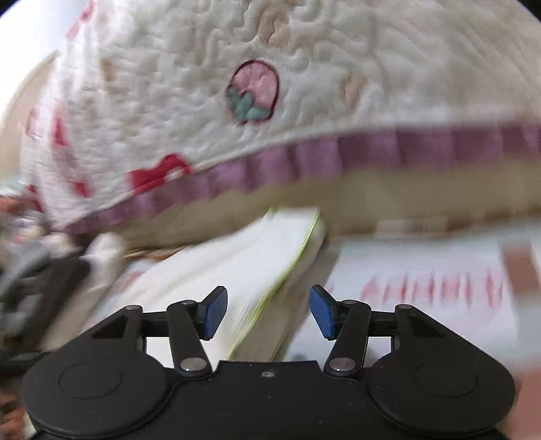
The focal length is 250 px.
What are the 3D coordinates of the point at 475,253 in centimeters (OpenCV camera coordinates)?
(22.7, 1.9, 20.5)

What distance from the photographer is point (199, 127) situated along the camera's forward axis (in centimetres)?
29.5

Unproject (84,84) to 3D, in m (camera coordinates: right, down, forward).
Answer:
(-0.321, -0.266, 0.296)

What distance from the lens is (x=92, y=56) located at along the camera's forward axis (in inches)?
10.22

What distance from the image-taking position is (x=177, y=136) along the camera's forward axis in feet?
1.031

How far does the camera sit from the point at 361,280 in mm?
258

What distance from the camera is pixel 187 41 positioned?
0.713 feet

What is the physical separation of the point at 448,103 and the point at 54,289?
0.678 metres

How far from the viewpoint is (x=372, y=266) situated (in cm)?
26.4

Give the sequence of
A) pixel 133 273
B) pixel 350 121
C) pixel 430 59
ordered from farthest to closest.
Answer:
pixel 133 273, pixel 350 121, pixel 430 59

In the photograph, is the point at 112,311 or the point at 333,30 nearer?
the point at 333,30

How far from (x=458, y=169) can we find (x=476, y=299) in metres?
0.141

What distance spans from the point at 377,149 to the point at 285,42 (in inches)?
5.72

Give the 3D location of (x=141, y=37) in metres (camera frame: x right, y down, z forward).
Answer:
(-0.164, -0.259, 0.223)

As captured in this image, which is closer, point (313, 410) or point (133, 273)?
point (313, 410)

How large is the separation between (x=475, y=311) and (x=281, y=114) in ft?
0.917

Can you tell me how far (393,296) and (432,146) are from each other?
0.514 feet

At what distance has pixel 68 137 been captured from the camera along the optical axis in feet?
1.236

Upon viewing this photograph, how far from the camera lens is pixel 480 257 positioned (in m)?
0.198

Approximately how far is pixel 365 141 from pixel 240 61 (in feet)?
0.519

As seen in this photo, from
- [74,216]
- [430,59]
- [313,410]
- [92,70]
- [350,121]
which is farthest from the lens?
[74,216]

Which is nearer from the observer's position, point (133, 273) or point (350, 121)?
point (350, 121)

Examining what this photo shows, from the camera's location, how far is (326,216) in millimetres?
328
